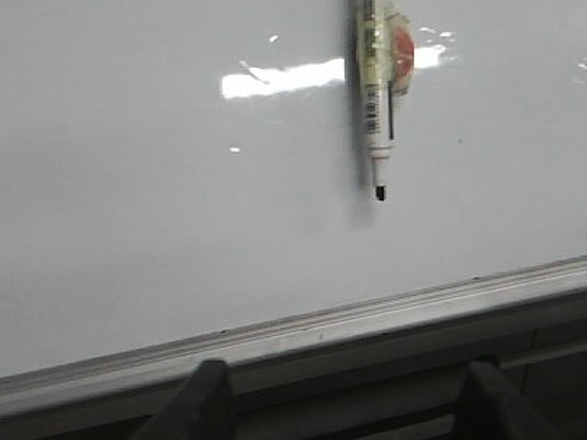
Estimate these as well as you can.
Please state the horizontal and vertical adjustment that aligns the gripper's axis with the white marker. right: 1.8 cm / up: 2.6 cm
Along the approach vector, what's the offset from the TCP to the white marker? about 24.0 cm
